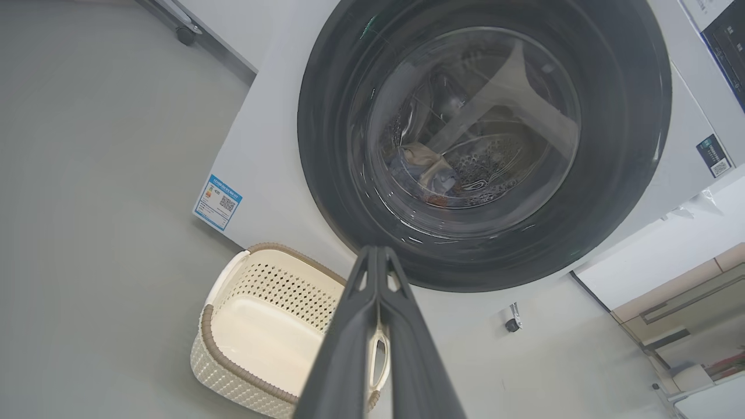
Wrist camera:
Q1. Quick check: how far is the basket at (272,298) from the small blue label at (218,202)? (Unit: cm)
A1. Close to 19 cm.

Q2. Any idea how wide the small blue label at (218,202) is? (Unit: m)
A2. Somewhere near 0.06 m.

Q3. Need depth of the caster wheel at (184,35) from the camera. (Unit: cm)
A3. Maybe 82 cm.

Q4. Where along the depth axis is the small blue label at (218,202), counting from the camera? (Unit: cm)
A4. I'd estimate 49 cm.

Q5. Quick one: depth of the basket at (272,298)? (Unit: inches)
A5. Approximately 20 in.

